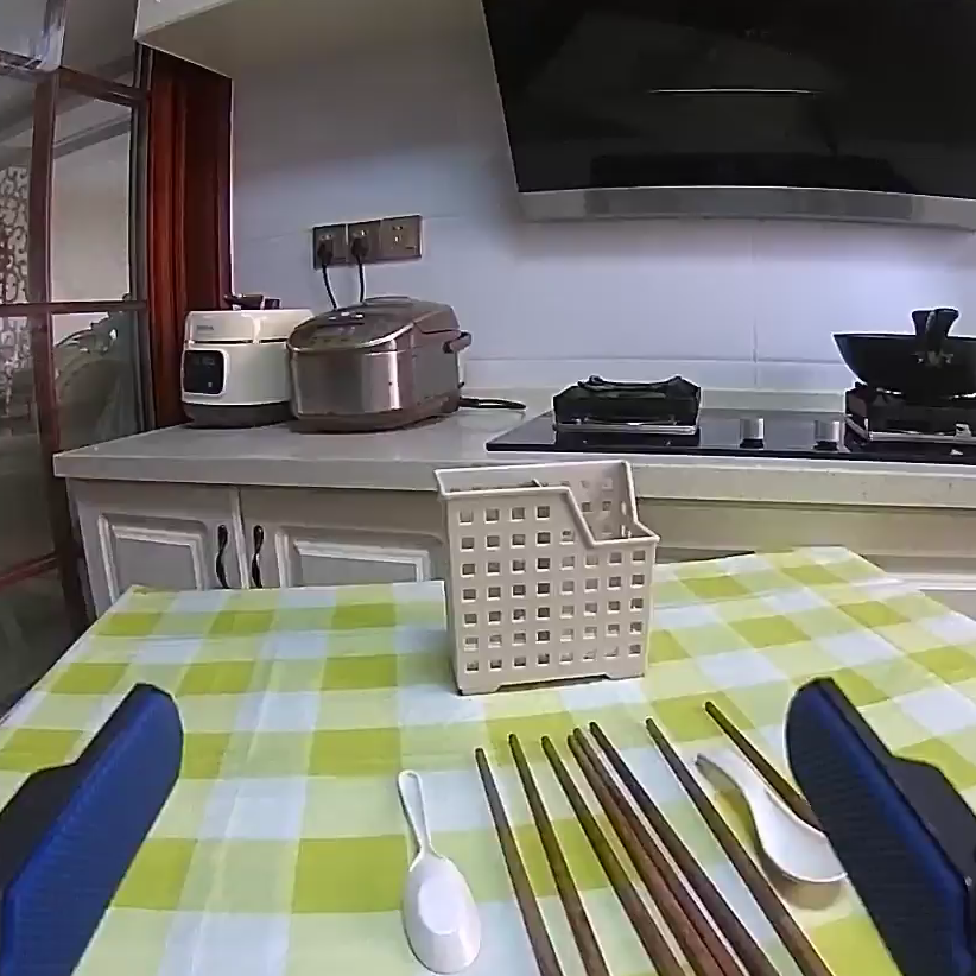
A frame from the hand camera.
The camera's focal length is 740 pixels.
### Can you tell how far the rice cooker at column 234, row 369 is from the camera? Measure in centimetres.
127.3

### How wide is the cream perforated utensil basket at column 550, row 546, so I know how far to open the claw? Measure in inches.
5.6

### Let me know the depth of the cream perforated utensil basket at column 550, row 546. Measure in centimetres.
48.4

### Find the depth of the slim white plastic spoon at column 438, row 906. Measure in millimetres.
278

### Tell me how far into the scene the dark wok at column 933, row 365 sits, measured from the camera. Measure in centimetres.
86.3

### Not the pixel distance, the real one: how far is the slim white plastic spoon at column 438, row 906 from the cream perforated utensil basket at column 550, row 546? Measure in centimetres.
25.7

